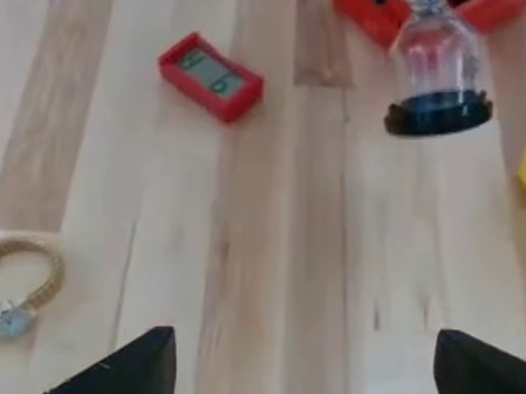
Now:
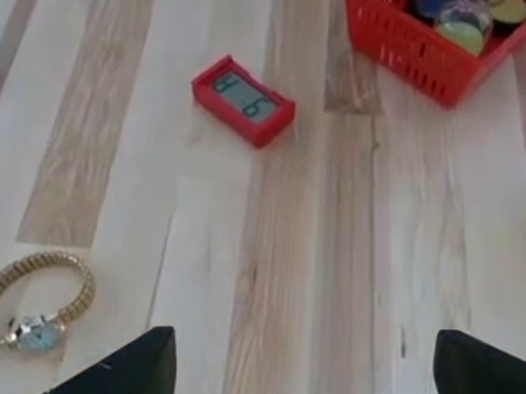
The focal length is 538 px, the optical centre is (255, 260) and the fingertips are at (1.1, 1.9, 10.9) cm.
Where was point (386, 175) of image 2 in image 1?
[358, 149]
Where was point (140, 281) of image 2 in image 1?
[110, 263]
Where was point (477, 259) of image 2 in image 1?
[450, 230]
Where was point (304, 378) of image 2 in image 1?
[277, 355]
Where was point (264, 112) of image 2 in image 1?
[232, 88]
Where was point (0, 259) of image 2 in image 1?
out of view
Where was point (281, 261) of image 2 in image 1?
[252, 238]
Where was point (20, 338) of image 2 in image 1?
out of view
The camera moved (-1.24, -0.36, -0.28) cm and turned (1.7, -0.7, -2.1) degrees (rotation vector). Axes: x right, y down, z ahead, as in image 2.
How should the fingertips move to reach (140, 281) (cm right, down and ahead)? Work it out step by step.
In image 1: (110, 263)
Lens distortion: small
Without the rotation = (110, 263) rotated by (-1.7, 0.7, 2.1) degrees = (117, 274)
Disparity in x = 117 - 140 = -23 px
Pixels from centre = 117 - 255 = -138 px
Depth = (focal length · move right - pixels from centre · move ahead) / disparity = (538 · (-1.24) - (-138) · (-0.28)) / (-23) = (-667.12 - 38.64) / (-23) = -705.76 / (-23) = 30.7 cm
Right of the camera = (x - centre x) · depth / focal length = (140 - 255) · 30.7 / 538 = -6.6 cm
Down from the camera = (y - centre y) · depth / focal length = (281 - 260) · 30.7 / 538 = 1.2 cm
From the fingertips = (right, down, depth) - fingertips = (-6.6, 1.2, 30.7) - (1.1, 1.9, 10.9) = (-7.7, -0.7, 19.8) cm
Between the fingers? no
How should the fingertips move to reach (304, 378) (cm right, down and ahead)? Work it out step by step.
In image 1: (277, 355)
Lens distortion: small
Without the rotation = (277, 355) rotated by (-1.7, 0.7, 2.1) degrees = (280, 372)
Disparity in x = 280 - 304 = -24 px
Pixels from centre = 280 - 255 = 25 px
Depth = (focal length · move right - pixels from centre · move ahead) / disparity = (538 · (-1.24) - 25 · (-0.28)) / (-24) = (-667.12 - (-7)) / (-24) = -660.12 / (-24) = 27.5 cm
Right of the camera = (x - centre x) · depth / focal length = (304 - 255) · 27.5 / 538 = 2.5 cm
Down from the camera = (y - centre y) · depth / focal length = (378 - 260) · 27.5 / 538 = 6.0 cm
From the fingertips = (right, down, depth) - fingertips = (2.5, 6.0, 27.5) - (1.1, 1.9, 10.9) = (1.4, 4.1, 16.6) cm
Between the fingers? no
